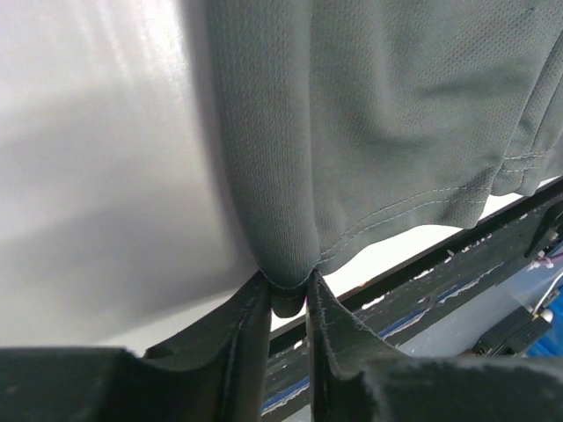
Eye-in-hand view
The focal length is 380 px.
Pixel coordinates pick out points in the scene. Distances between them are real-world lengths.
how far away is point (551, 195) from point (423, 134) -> About 240 mm apart.
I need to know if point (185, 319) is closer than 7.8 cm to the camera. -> no
